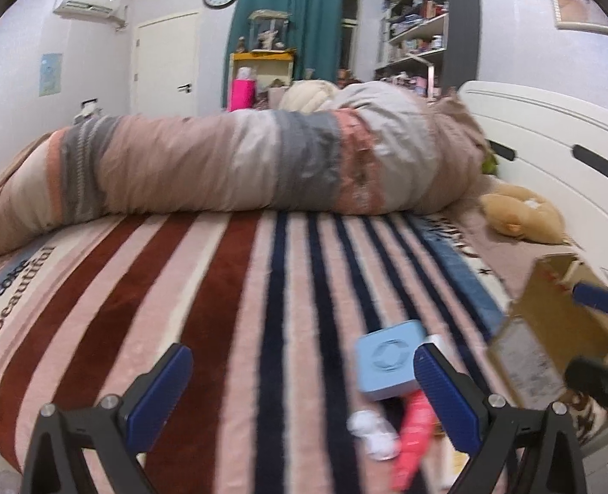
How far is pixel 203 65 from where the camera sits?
2.286m

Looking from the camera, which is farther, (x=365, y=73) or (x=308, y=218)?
(x=365, y=73)

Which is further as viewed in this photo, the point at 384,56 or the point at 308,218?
the point at 384,56

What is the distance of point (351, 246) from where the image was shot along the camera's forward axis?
1.771 ft

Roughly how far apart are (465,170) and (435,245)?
239 mm

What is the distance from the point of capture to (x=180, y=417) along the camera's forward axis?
0.203 meters

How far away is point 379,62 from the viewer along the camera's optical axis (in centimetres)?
222.3

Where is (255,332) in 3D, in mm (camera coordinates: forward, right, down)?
(320, -62, 109)

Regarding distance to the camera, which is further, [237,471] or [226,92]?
[226,92]

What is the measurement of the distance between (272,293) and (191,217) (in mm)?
315

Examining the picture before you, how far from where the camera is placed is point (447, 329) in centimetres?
34.8

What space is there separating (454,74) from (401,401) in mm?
1693

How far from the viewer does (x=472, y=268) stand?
1.650 ft

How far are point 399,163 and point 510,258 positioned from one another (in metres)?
0.341

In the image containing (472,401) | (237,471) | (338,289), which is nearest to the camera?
(472,401)

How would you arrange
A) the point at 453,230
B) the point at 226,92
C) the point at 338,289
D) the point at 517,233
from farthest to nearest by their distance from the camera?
the point at 226,92, the point at 453,230, the point at 517,233, the point at 338,289

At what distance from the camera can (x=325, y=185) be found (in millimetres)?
599

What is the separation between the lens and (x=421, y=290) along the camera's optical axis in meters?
0.431

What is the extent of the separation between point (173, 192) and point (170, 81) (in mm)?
2865

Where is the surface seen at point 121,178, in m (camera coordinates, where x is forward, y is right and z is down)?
(0.474, -0.406, -0.162)

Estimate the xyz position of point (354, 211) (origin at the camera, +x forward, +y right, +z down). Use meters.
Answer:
(0.658, 0.128, -0.092)

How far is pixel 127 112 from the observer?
2.353 metres

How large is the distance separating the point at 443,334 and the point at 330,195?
0.402 meters
